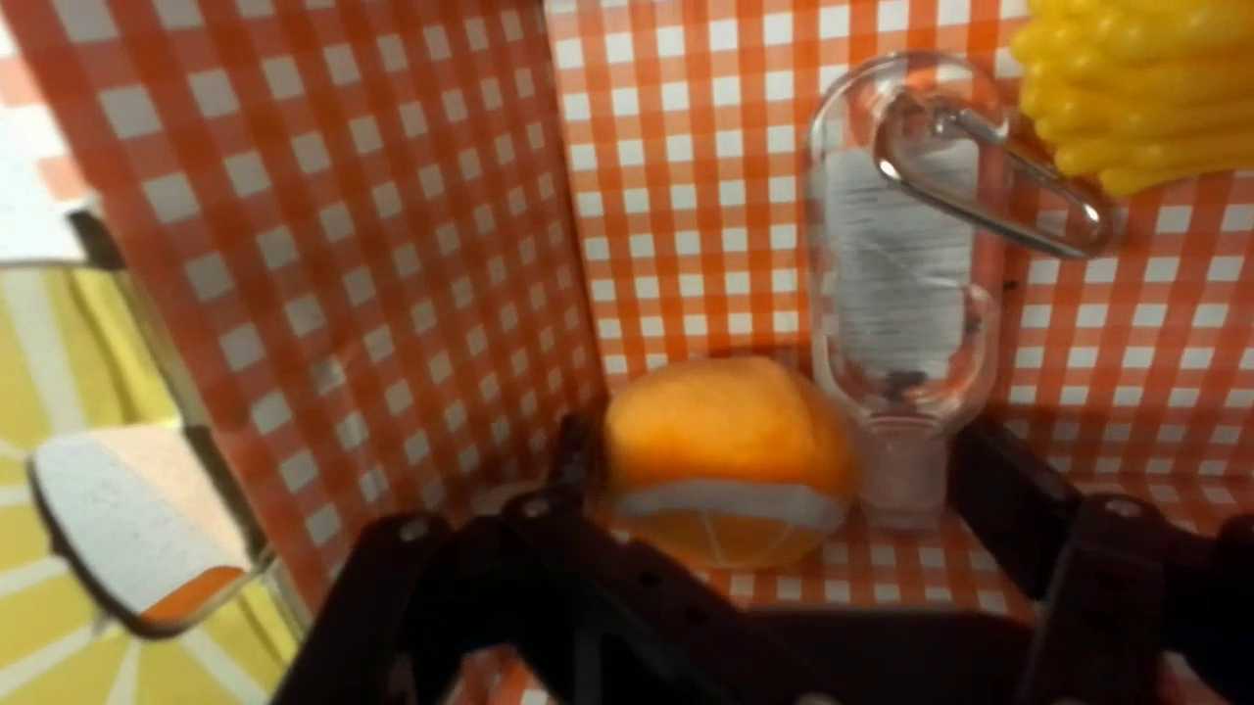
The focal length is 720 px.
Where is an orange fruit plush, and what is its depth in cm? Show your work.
Location: (726, 430)
Edge pixels: (608, 478), (856, 451)
Apparent size = √((856 − 608)² + (478 − 451)²) = 249 px
Actual size ≈ 5.5 cm
Depth = focal length × actual size ÷ apparent size = 720 × 5.5 ÷ 249 = 15.9 cm
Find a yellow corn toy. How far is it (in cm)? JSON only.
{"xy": [1142, 94], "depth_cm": 11.0}
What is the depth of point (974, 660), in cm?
8.7
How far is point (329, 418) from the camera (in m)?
0.112
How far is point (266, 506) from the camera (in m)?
0.104
